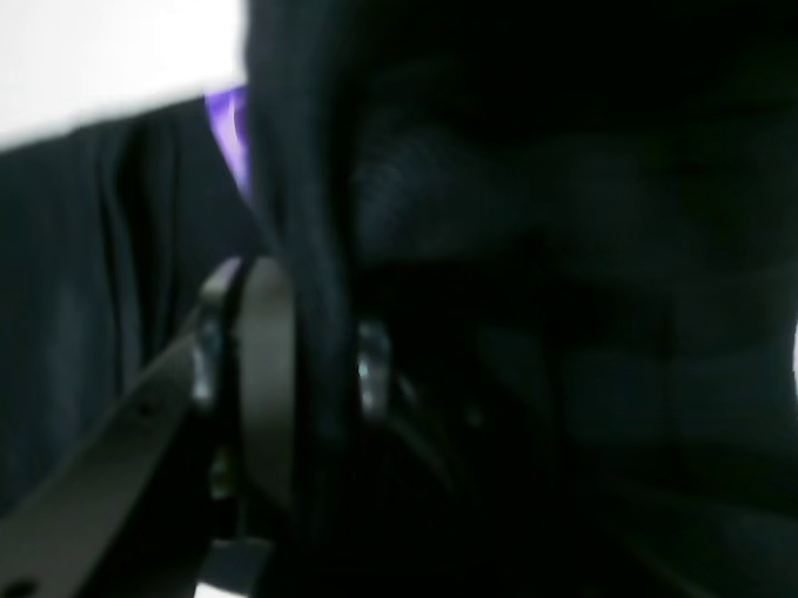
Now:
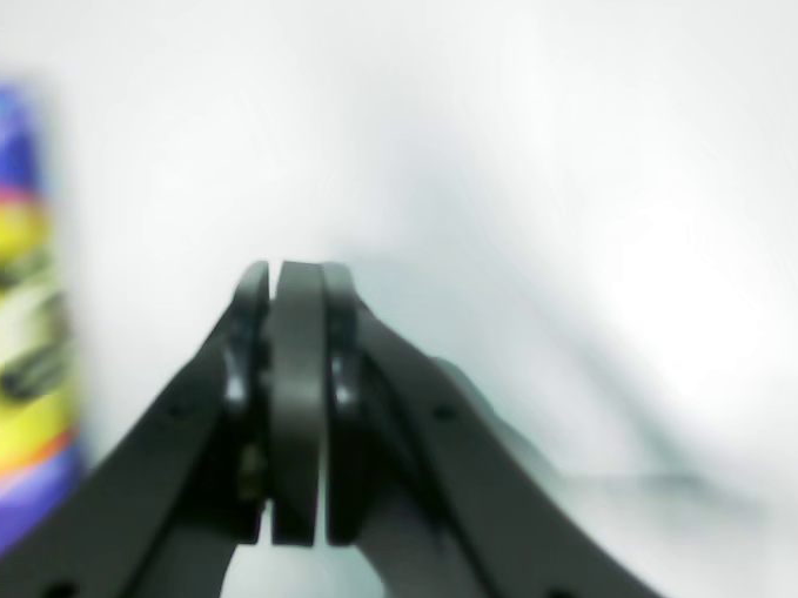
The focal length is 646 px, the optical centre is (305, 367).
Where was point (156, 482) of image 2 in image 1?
on the gripper
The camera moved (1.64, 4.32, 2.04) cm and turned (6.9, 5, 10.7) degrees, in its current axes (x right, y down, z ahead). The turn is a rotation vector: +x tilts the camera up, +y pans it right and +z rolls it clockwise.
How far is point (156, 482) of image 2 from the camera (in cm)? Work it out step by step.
Same point in image 1: it moves with the camera, so can't triangulate
Estimated depth ≈ 7.4 cm
